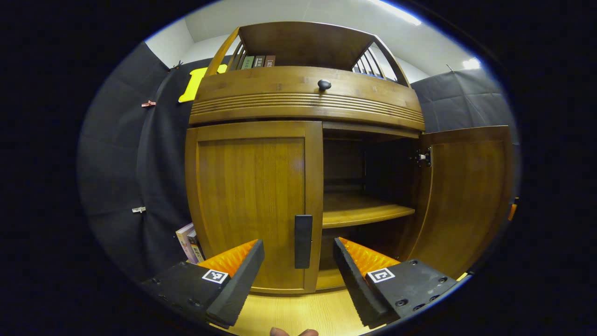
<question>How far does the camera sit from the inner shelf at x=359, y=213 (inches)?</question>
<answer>around 13.2 in</answer>
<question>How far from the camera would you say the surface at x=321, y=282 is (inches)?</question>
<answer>around 14.0 in</answer>
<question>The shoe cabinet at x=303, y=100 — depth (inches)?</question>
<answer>around 10.2 in</answer>
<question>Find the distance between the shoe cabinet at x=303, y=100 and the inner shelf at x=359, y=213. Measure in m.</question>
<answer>around 0.317 m</answer>
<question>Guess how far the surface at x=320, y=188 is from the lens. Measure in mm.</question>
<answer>around 268 mm</answer>
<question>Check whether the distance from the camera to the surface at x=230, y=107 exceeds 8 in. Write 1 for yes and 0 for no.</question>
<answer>1</answer>
